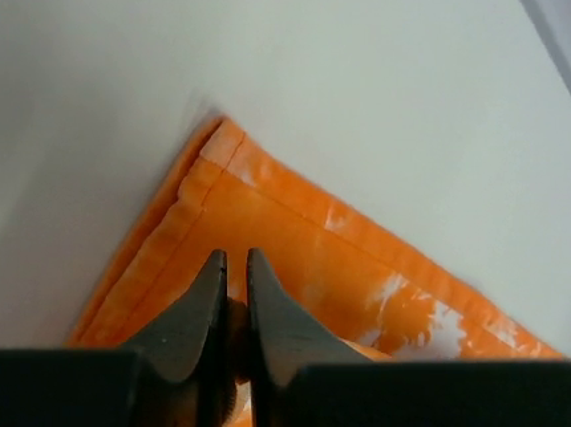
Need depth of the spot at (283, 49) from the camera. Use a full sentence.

In camera coordinates, the spot at (283, 49) has a depth of 8.8 inches.

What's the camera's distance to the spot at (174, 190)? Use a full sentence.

By my estimate, the spot at (174, 190) is 8.1 inches from the camera.

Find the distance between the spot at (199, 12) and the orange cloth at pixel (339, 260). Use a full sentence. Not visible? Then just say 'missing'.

The distance from the spot at (199, 12) to the orange cloth at pixel (339, 260) is 5.6 inches.

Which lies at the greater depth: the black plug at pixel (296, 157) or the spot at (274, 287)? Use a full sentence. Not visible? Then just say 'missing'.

missing

